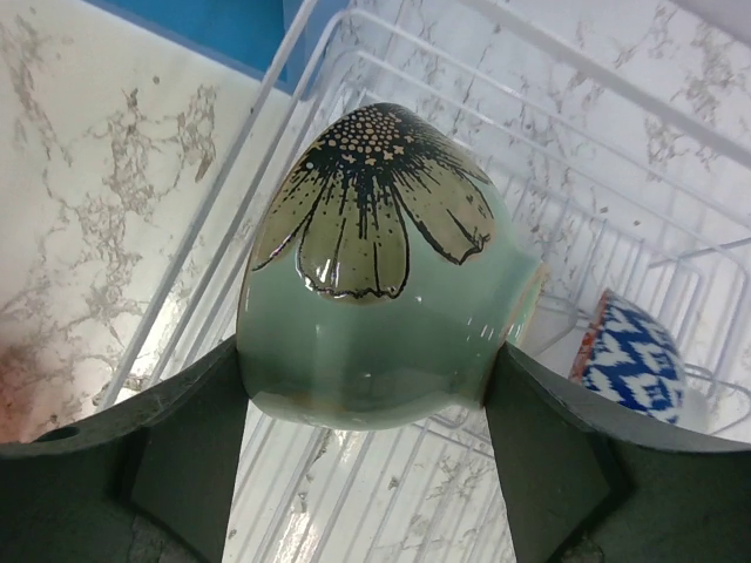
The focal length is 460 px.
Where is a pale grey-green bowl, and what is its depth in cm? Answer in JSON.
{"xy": [381, 282], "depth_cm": 11.6}
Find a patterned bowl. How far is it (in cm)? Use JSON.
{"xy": [630, 358], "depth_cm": 19.1}
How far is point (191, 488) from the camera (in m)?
0.095
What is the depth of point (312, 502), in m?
0.282
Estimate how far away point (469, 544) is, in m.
0.296
